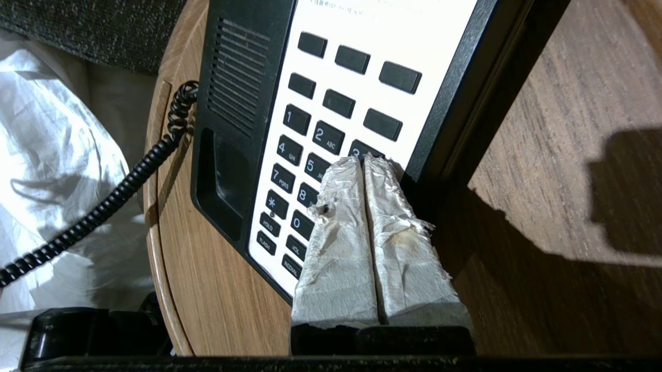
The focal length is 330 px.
Question: I'd like to know how much farther pixel <109, 314> is than pixel <601, 175> from where the camera is.
a: 386 millimetres
b: 563 millimetres
c: 821 millimetres
d: 264 millimetres
Answer: a

Question: I'd like to know how much farther pixel <290, 141> is than pixel <533, 152> from where the camera is.
Answer: 22 millimetres

Question: I'd like to know how much farther pixel <256, 48> is than pixel <606, 70> from where the camera is.
a: 61 millimetres
b: 43 millimetres
c: 30 millimetres
Answer: b

